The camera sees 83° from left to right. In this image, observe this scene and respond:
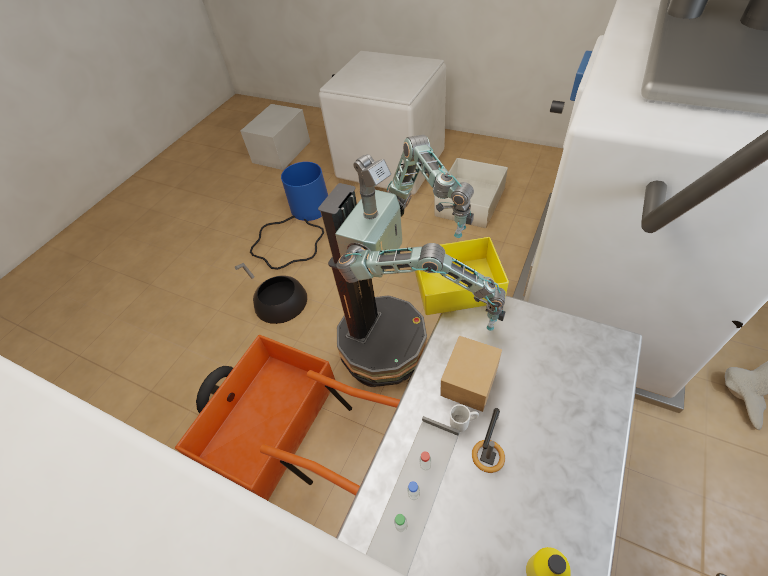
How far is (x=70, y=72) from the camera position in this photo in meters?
3.693

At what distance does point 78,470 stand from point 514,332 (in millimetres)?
1623

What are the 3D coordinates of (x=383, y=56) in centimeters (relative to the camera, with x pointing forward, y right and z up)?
(373.6, -0.4, 198.6)

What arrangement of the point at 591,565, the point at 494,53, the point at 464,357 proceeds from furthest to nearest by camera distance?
the point at 494,53, the point at 464,357, the point at 591,565

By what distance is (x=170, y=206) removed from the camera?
13.383ft

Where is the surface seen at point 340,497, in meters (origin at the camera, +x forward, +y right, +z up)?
(2.335, -0.233, -1.123)

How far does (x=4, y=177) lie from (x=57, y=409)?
3.704 m

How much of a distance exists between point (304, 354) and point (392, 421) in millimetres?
1033

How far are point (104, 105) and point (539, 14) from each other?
387.2 centimetres

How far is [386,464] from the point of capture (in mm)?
1629

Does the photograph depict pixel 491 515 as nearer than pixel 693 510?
Yes

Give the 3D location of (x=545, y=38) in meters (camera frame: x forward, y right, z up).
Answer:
(3.502, 1.299, 2.006)

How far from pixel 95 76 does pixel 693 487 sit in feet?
17.480

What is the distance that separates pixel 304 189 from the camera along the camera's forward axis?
3.531 meters

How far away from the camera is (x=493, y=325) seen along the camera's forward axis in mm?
1974

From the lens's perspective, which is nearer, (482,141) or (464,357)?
(464,357)

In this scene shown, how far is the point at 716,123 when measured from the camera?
1514 mm

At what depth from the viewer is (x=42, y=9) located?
11.137ft

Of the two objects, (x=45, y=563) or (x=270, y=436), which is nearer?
(x=45, y=563)

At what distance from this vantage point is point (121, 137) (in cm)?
425.3

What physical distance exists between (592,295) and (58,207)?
4.392m

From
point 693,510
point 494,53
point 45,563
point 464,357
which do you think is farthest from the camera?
point 494,53

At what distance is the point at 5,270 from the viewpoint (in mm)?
3670
